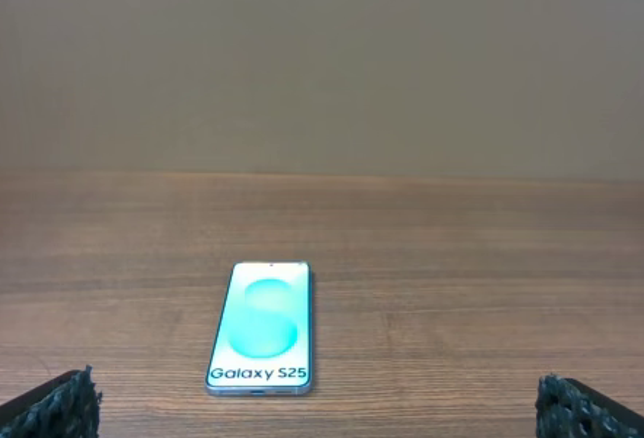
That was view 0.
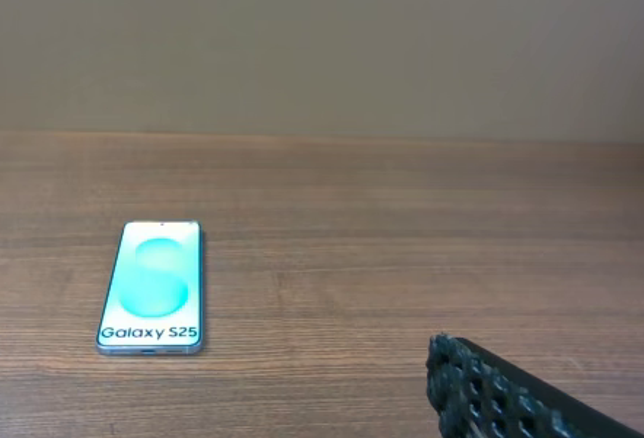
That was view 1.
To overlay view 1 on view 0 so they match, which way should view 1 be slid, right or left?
right
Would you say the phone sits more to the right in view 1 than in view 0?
no
